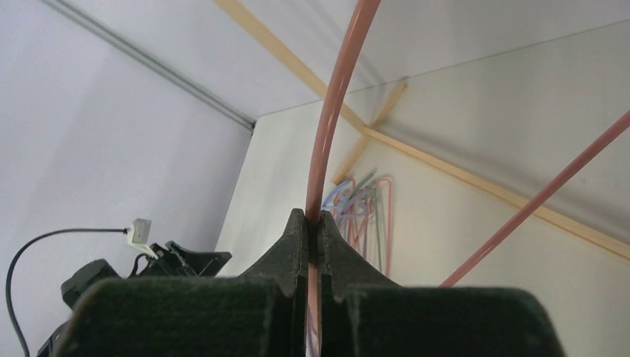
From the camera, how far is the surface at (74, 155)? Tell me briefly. Looks like 30.4 inches.
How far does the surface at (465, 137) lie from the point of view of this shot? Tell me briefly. Close to 22.6 inches.
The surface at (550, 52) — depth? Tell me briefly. Its depth is about 21.0 inches.
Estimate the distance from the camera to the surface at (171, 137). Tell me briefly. The camera is 37.3 inches from the surface at (171, 137).
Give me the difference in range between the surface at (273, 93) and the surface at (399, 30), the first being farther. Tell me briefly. The gap is 12.7 inches.
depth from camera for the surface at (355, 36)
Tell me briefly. I'd say 4.0 inches.
